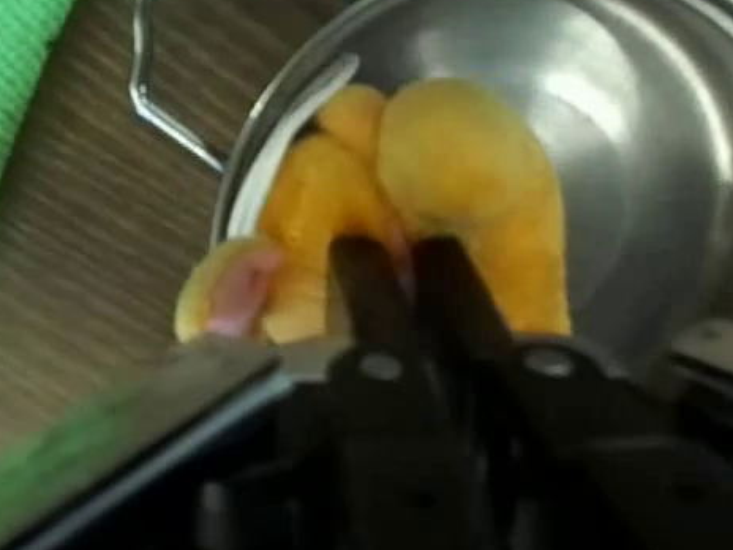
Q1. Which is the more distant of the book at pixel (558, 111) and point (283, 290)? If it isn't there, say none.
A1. none

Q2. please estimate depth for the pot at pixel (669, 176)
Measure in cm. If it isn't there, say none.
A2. 21.3 centimeters

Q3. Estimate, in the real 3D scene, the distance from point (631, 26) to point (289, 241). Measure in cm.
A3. 7.6 centimeters

